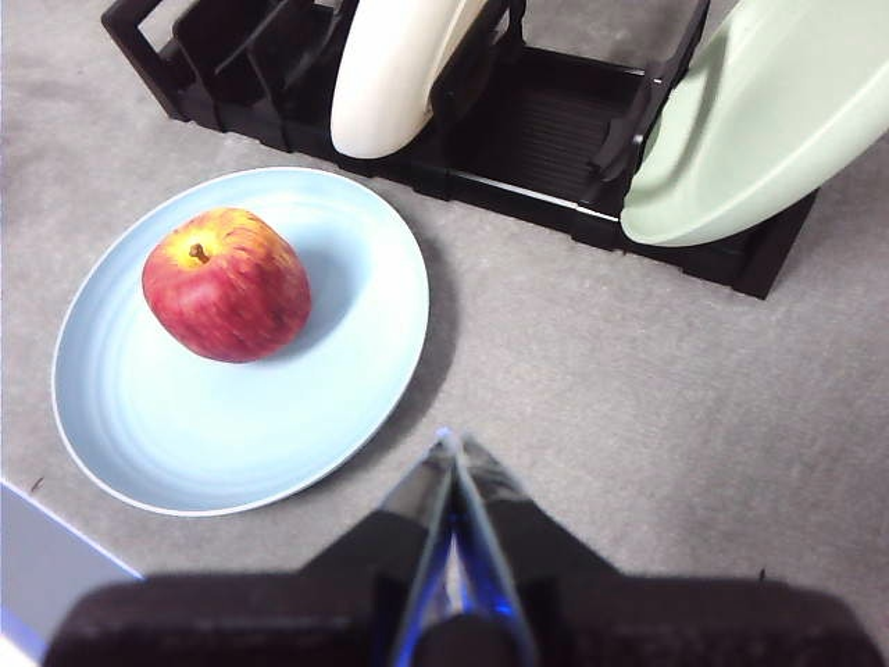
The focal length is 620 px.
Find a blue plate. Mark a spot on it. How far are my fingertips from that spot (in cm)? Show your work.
Where the fingertips would meet: at (454, 452), depth ≈ 13.4 cm
Blue plate: at (184, 434), depth ≈ 31.8 cm
Ahead = object depth − fingertip depth = 31.8 − 13.4 = 18.4 cm
Right of the fingertips ≈ -13.7 cm
Down from the fingertips ≈ 2.6 cm
Straight-line distance = √(ahead² + right² + down²) = √(18.4² + (-13.7)² + 2.6²) = 23.1 cm
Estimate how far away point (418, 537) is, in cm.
8.8
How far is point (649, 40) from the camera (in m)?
0.407
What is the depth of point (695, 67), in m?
0.355
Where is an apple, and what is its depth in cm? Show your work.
Pixel: (224, 281)
Edge pixels: (172, 232), (285, 344)
Span in the image = √((285 − 172)² + (344 − 232)²) = 159 px
Physical span ≈ 7.4 cm
Distance = focal length × physical span ÷ span in the image = 620 × 7.4 ÷ 159 = 28.9 cm
